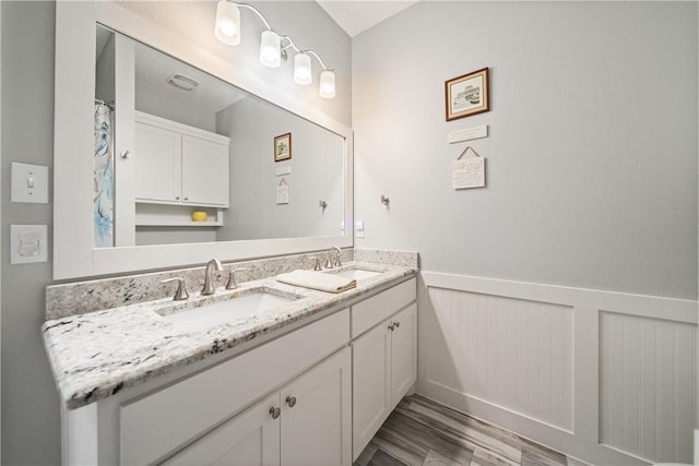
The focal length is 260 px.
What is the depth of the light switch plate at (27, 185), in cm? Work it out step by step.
Opposite edges: (29, 164), (29, 203)
Real size ≈ 11.2 cm
Apparent size = 203 - 164 = 39 px
Distance from the camera = focal length * real size / apparent size = 260 * 11.2 / 39 = 74.7 cm
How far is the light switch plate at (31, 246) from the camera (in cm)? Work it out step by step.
Opposite edges: (28, 224), (28, 263)
Real size ≈ 11.0 cm
Apparent size = 263 - 224 = 39 px
Distance from the camera = focal length * real size / apparent size = 260 * 11.0 / 39 = 73.3 cm
